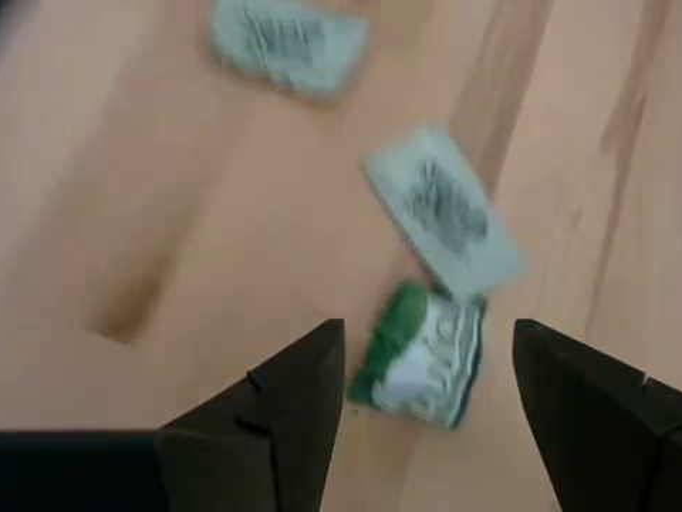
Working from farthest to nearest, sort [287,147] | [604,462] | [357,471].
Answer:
[287,147] > [357,471] > [604,462]

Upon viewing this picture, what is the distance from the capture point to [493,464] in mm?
144

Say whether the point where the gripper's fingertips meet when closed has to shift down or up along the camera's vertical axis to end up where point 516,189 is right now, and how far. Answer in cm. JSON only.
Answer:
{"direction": "up", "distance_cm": 4.3}

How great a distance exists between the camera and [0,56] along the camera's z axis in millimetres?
173

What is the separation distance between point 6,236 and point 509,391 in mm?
173

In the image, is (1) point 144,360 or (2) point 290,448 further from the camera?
(1) point 144,360

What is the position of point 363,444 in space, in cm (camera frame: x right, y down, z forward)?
(0.7, 6.0, 14.5)

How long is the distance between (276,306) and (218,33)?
10.1cm

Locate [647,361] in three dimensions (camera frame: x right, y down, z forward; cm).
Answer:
(10.7, 3.7, 15.0)

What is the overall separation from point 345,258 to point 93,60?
0.12 m

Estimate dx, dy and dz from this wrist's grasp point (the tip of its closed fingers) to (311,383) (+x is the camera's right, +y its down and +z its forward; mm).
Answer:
(-25, 2, -32)

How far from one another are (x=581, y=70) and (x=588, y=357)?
5.56 inches

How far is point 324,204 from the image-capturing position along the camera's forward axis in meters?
0.16

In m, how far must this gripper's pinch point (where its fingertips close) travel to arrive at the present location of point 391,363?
0.04

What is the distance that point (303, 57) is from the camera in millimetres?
169

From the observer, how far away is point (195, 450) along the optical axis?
0.135 feet

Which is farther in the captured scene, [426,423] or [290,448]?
[426,423]

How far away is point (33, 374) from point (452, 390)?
0.13m

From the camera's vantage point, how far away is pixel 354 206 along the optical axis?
162 mm

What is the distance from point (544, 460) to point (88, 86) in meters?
0.18

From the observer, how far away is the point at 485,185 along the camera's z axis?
0.536 feet

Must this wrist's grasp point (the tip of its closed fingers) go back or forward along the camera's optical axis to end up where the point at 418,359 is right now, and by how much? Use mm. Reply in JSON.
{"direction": "forward", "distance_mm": 41}

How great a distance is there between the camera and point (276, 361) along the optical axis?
82mm

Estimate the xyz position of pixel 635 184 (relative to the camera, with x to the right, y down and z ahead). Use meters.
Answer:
(0.112, -0.027, 0.164)

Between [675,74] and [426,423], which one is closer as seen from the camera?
[426,423]

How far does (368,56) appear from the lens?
6.85 inches

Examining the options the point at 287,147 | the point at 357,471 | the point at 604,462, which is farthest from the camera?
the point at 287,147
